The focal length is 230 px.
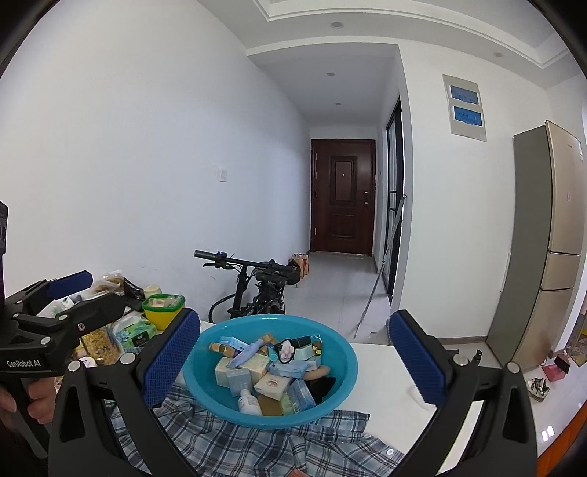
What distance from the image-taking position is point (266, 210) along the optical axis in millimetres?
2231

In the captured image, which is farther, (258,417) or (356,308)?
(356,308)

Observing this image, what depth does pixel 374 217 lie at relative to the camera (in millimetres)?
4011

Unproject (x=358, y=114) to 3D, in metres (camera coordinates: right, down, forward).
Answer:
(1.073, -2.108, 3.099)

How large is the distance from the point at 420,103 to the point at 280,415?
1813 mm

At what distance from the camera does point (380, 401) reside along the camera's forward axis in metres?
0.37

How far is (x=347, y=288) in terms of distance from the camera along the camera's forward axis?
2.76 meters

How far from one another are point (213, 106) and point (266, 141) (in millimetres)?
933

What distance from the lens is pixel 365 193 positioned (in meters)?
3.96

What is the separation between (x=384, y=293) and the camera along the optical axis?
2590 mm

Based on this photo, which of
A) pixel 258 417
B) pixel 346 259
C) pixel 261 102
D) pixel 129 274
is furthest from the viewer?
pixel 346 259

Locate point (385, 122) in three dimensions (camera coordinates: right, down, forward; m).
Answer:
(1.336, -1.761, 2.707)

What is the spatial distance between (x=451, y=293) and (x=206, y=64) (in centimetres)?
235.1

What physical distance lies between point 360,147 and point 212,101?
129.11 inches

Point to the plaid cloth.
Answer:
[264,446]

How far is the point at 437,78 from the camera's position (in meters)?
1.05

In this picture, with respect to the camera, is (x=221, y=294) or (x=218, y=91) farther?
(x=221, y=294)

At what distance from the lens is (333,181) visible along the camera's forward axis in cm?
407.0
